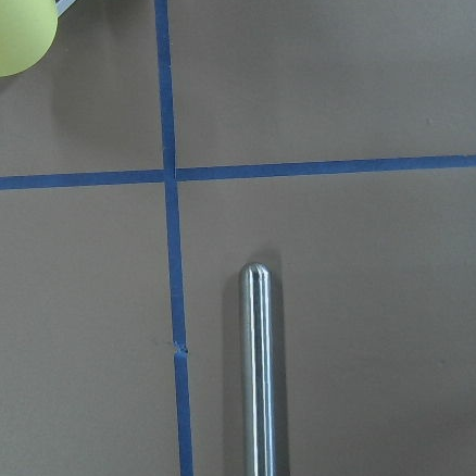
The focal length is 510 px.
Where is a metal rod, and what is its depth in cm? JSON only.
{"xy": [257, 328], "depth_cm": 38.0}
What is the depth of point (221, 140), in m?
0.39
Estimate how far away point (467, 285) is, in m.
0.40
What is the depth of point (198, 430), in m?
0.39
